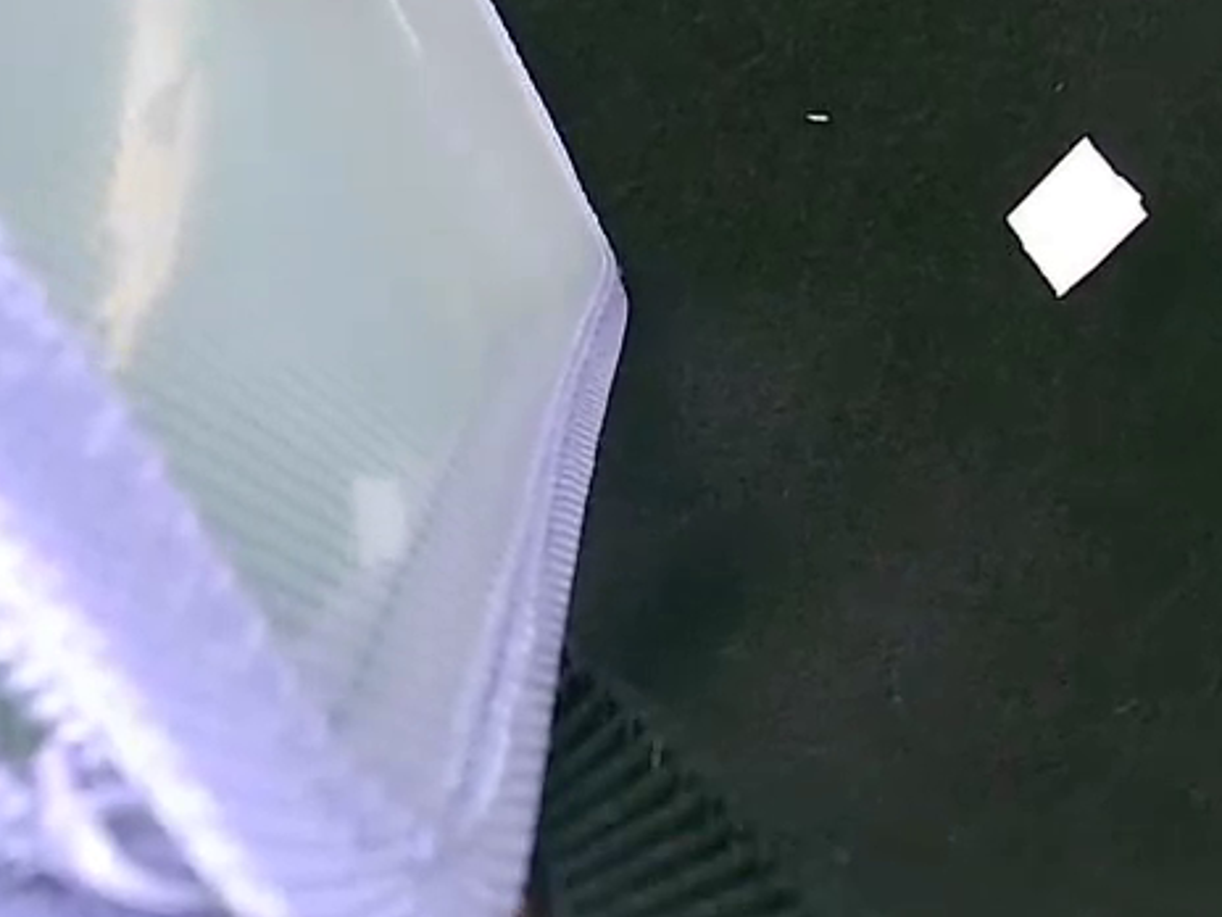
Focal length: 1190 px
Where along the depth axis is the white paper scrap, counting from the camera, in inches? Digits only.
9.9

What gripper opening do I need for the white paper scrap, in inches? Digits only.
1.0

